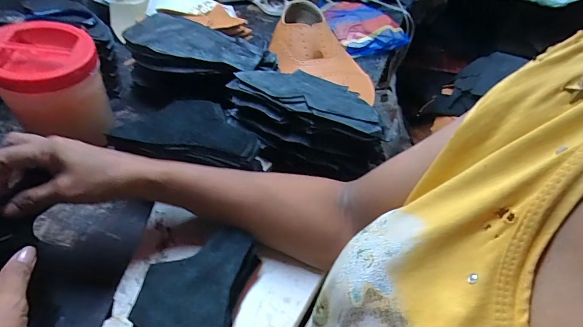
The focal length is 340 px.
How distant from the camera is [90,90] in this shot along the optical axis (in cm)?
43.5

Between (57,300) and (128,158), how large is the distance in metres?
0.16

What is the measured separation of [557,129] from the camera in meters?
0.18

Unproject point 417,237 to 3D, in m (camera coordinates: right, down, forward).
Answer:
(0.073, 0.043, 0.196)

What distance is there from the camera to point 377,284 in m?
0.20

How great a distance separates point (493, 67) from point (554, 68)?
929mm

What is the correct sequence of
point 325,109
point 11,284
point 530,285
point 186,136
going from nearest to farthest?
point 530,285 < point 11,284 < point 186,136 < point 325,109

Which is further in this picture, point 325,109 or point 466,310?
point 325,109

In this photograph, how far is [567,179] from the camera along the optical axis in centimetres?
15.9

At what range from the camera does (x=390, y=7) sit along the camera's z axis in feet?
3.12

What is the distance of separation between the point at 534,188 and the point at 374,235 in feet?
0.32

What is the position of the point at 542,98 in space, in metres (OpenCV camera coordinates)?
(0.143, -0.037, 0.192)

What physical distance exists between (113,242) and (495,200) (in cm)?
38.0

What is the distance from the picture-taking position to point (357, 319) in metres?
0.20

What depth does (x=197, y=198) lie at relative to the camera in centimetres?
33.2

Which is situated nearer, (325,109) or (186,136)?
(186,136)

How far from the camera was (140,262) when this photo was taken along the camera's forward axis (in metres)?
0.35

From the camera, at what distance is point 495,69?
3.225 ft

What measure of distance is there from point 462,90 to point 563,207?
929 mm

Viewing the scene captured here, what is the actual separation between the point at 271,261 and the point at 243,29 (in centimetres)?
57.2

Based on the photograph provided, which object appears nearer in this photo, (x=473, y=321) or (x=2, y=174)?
(x=473, y=321)

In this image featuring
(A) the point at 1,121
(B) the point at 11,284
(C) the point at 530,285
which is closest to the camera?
(C) the point at 530,285

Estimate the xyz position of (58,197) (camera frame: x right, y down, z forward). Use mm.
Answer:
(-202, 29, 293)
